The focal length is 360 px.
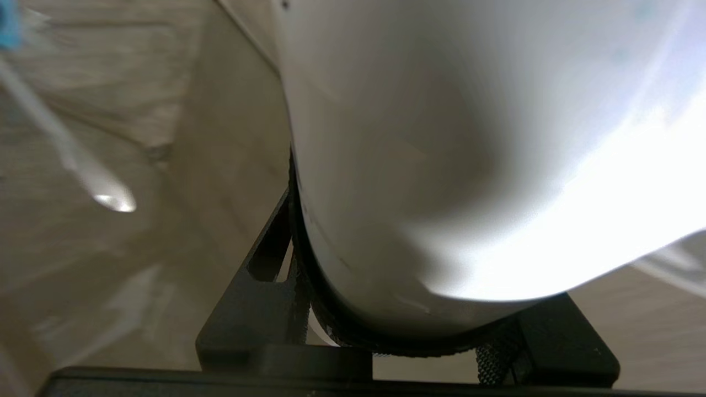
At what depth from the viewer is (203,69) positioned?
20.50 inches

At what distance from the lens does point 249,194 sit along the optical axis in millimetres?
547

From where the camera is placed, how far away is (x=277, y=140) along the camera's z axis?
498mm

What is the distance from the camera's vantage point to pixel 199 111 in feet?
1.781

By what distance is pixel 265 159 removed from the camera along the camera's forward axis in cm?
51.6

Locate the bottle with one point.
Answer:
(441, 154)

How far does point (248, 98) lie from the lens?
1.642 feet

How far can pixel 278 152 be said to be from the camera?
1.647ft
